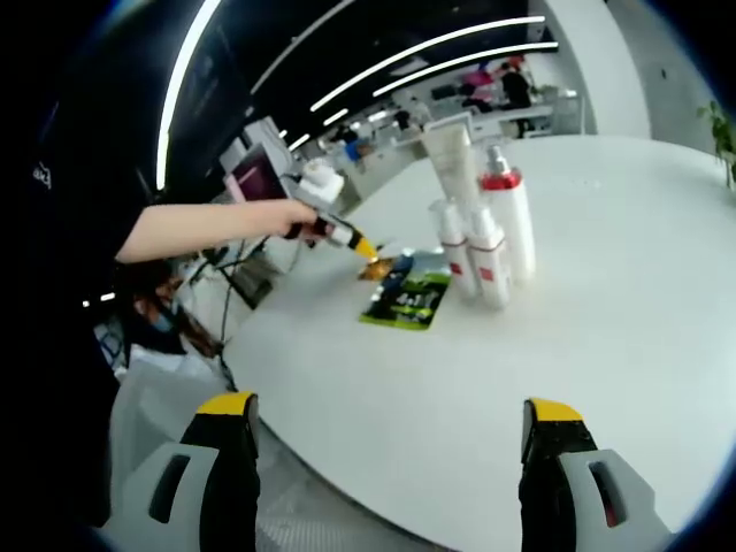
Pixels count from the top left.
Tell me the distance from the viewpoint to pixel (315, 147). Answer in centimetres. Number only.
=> 379.8
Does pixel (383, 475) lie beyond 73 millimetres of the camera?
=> yes
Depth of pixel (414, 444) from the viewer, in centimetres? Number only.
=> 17.5
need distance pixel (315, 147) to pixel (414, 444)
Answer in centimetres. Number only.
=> 467.9
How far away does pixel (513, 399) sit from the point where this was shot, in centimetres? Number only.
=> 16.5
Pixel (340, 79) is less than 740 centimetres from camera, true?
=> yes
